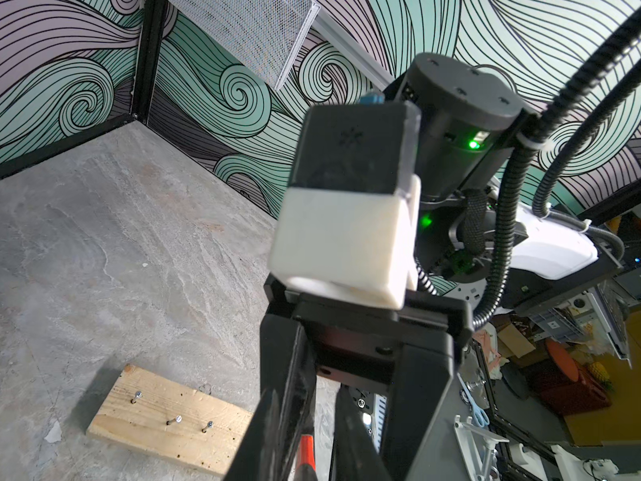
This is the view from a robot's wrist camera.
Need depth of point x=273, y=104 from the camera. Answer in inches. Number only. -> 25.8
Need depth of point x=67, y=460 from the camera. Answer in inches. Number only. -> 11.7
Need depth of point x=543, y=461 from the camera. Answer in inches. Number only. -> 32.0
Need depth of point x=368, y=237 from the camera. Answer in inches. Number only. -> 2.6
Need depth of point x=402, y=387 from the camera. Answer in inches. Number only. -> 4.5
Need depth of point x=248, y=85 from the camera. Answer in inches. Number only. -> 25.3
